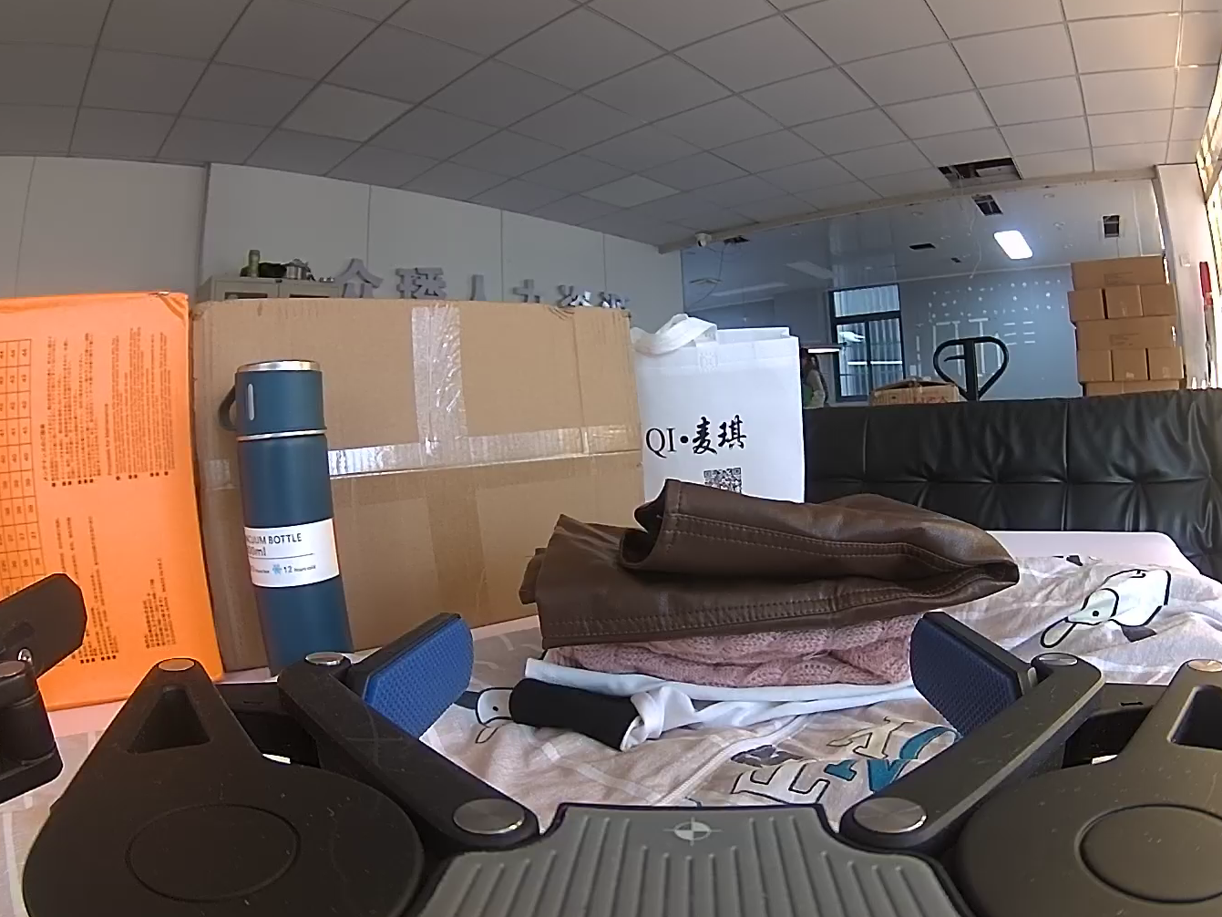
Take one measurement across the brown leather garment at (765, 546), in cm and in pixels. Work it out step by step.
Real span ≈ 6.3 cm
Endpoints: (762, 498), (772, 628)
Span in pixels = √((772 − 762)² + (628 − 498)²) = 130 px
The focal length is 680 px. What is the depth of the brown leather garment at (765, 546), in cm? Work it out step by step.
Depth = focal length × real span / span in pixels = 680 × 6.3 / 130 = 33.0 cm
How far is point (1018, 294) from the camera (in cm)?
516.7
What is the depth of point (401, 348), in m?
0.508
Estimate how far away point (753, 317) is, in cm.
597.4
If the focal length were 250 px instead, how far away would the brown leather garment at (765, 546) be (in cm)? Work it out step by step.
Depth = focal length × real span / span in pixels = 250 × 6.3 / 130 = 12.1 cm
